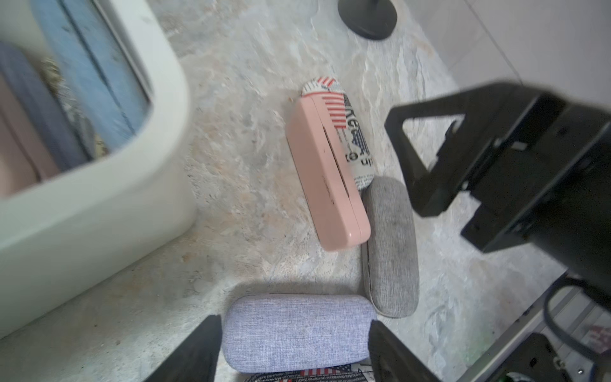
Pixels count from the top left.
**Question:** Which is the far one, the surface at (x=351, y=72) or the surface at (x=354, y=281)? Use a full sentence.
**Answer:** Between the surface at (x=351, y=72) and the surface at (x=354, y=281), the more distant from the lens is the surface at (x=351, y=72).

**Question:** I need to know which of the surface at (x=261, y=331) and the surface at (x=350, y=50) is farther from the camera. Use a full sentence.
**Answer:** Looking at the surface at (x=261, y=331) and the surface at (x=350, y=50), the one further back is the surface at (x=350, y=50).

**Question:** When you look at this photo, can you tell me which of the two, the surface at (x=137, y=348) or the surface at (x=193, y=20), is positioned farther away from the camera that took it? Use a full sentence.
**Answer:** Comparing the surface at (x=193, y=20) and the surface at (x=137, y=348), the more distant object is the surface at (x=193, y=20).

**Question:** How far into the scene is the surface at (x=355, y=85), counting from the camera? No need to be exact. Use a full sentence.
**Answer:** From the lens, the surface at (x=355, y=85) is about 13 inches away.

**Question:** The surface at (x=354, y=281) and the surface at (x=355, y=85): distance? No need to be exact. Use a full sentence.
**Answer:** The distance from the surface at (x=354, y=281) to the surface at (x=355, y=85) is 11 inches.

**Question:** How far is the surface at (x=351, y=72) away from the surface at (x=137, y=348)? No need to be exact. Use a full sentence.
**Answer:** Measured in 3D, the distance from the surface at (x=351, y=72) to the surface at (x=137, y=348) is 17 inches.

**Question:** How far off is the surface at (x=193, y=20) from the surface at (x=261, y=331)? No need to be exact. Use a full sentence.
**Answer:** The segment joining the surface at (x=261, y=331) and the surface at (x=193, y=20) has a length of 15 inches.

